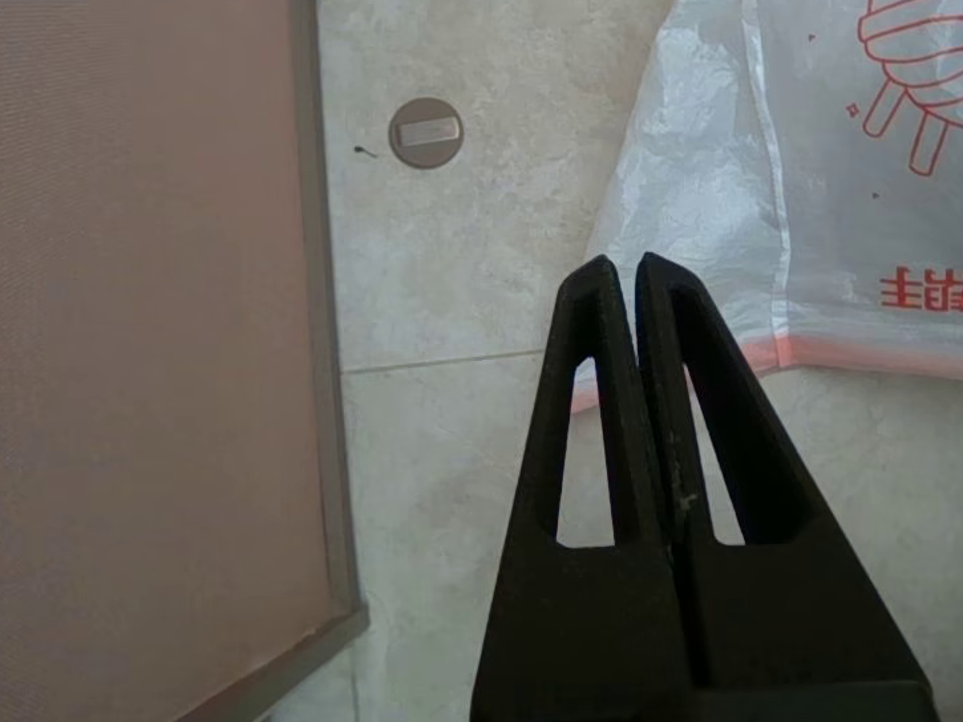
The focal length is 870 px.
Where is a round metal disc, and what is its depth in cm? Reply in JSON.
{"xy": [424, 124], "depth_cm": 70.0}
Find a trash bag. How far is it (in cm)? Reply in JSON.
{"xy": [837, 170], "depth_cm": 57.4}
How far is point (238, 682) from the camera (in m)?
0.446
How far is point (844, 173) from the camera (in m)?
0.571
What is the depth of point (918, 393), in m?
0.649
